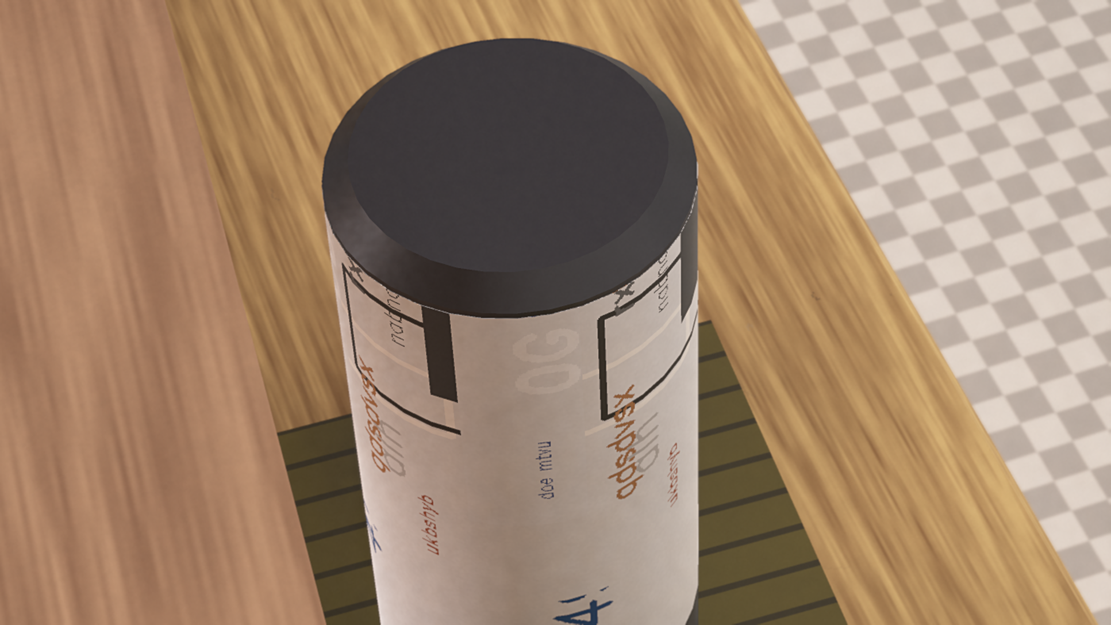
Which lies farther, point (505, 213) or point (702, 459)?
point (702, 459)

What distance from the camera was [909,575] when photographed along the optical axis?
21.64 inches

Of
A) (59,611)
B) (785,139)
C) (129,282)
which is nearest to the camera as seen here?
(59,611)

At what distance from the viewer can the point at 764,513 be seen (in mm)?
559

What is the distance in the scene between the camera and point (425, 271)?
0.423 m

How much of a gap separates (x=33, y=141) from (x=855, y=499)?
29.6 centimetres

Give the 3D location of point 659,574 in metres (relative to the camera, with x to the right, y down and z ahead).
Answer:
(0.016, 0.041, 0.483)

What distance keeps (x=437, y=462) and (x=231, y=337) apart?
7.10 inches

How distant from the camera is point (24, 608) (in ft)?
0.833

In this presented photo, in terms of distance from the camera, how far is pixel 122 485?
26.2cm

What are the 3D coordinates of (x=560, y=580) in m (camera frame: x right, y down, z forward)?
(0.001, 0.041, 0.469)

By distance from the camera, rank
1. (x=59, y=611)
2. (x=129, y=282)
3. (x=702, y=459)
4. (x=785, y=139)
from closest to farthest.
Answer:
(x=59, y=611) → (x=129, y=282) → (x=702, y=459) → (x=785, y=139)

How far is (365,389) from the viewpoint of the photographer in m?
0.452

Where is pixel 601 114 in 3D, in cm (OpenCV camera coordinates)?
(0.6, -2.8, 43.9)

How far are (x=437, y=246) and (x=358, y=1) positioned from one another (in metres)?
0.233

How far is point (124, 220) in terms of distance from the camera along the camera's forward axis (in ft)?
0.923

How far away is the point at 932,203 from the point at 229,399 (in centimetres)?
133.9

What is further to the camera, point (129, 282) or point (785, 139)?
point (785, 139)

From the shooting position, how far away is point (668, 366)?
448mm

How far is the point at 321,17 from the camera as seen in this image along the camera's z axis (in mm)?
646

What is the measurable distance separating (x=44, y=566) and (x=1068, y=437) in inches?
49.74

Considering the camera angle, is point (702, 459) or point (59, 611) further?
point (702, 459)

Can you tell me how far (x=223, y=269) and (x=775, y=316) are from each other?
320 mm
